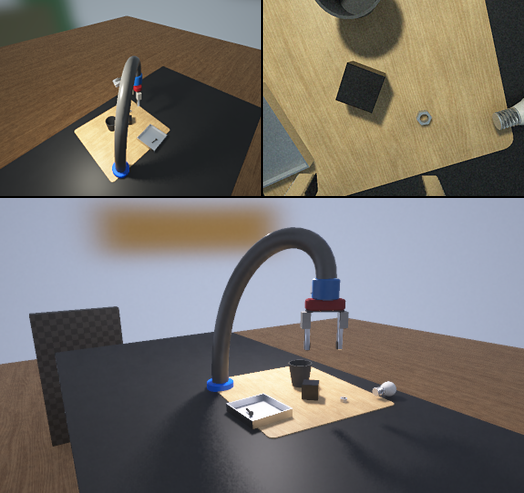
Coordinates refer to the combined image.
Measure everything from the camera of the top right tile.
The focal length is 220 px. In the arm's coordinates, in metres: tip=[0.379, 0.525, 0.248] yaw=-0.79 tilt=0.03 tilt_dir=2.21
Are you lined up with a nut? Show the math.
Nut: at (426, 120)
Where the gripper would land: (378, 119)
Error right in the picture: about 0.072 m
Error up in the picture: about 0.002 m
Picture right, in the arm's axes = (cos(yaw), sin(yaw)) = (cos(-0.79), sin(-0.79)) = (0.704, -0.710)
Picture up, in the arm's axes = (-sin(yaw), cos(yaw)) = (0.710, 0.704)
Move = error right * picture right + error up * picture up = 0.072 * (0.704, -0.710) + 0.002 * (0.710, 0.704) = (0.052, -0.050) m
New position = tip + move = (0.379, 0.525) + (0.052, -0.050) = (0.431, 0.475) m
Distance to move = sqrt(0.052^2 + (-0.050)^2) = 0.072 m
Lined up (within 0.02 m)? 0.072 >= 0.02, so no
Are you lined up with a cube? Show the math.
Cube: at (360, 86)
Where the gripper would land: (378, 119)
Error right in the picture: about -0.019 m
Error up in the picture: about 0.057 m
Picture right, in the arm's axes = (cos(yaw), sin(yaw)) = (cos(-0.79), sin(-0.79)) = (0.704, -0.710)
Picture up, in the arm's axes = (-sin(yaw), cos(yaw)) = (0.710, 0.704)
Move = error right * picture right + error up * picture up = -0.019 * (0.704, -0.710) + 0.057 * (0.710, 0.704) = (0.027, 0.054) m
New position = tip + move = (0.379, 0.525) + (0.027, 0.054) = (0.406, 0.579) m
Distance to move = sqrt(0.027^2 + 0.054^2) = 0.060 m
Lined up (within 0.02 m)? 0.060 >= 0.02, so no
